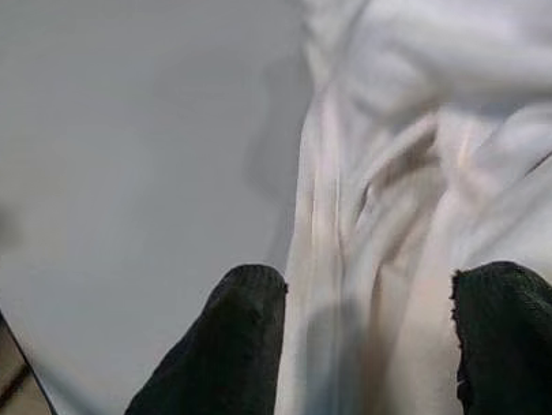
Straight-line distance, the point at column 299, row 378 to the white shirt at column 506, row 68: 105 mm.
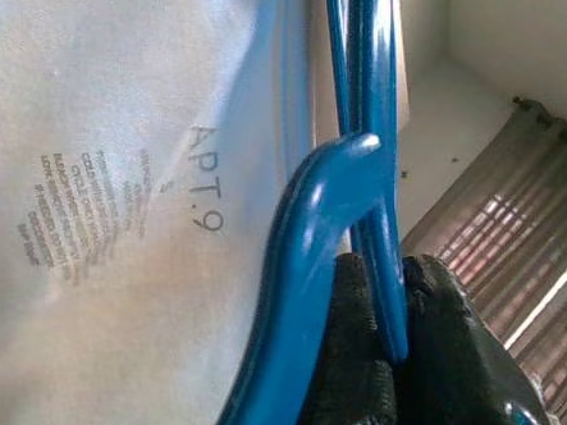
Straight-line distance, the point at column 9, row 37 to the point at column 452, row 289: 132 mm.
